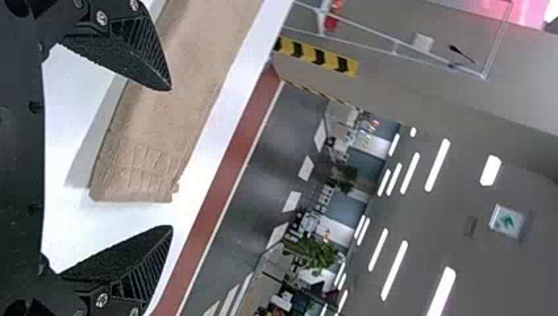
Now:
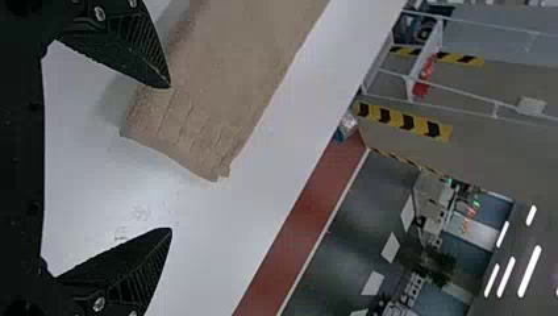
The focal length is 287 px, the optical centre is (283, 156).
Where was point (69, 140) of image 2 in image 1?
out of view
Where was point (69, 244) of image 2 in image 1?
out of view
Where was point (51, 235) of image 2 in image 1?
out of view
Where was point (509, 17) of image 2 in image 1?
out of view
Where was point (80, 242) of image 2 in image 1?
out of view
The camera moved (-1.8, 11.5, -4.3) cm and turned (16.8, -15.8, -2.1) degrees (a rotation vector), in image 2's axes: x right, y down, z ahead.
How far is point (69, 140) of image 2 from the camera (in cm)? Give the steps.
Match in image 1: out of view, so can't triangulate
Depth ≈ 24.9 cm
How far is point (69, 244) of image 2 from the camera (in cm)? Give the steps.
Match in image 1: out of view, so can't triangulate
Depth ≈ 27.4 cm
